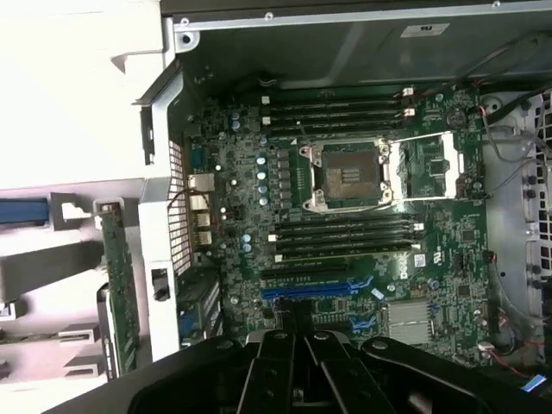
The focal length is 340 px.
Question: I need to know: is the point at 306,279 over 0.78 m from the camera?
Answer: No.

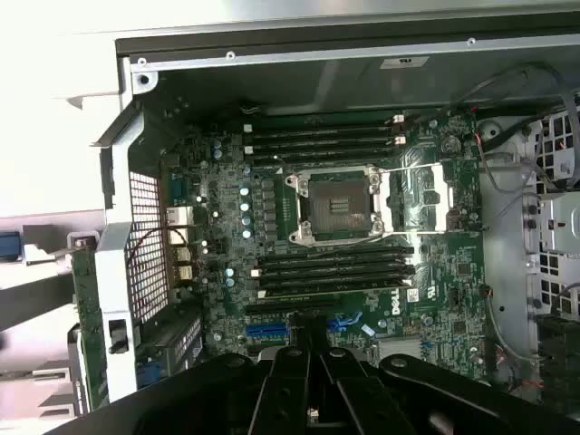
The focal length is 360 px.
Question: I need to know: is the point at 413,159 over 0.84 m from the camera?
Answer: No.

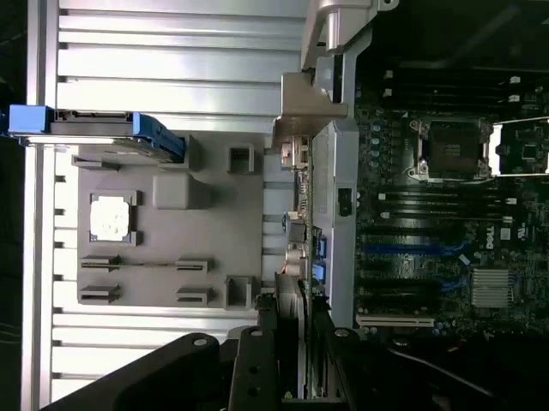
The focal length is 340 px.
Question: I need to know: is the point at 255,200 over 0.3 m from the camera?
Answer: Yes.

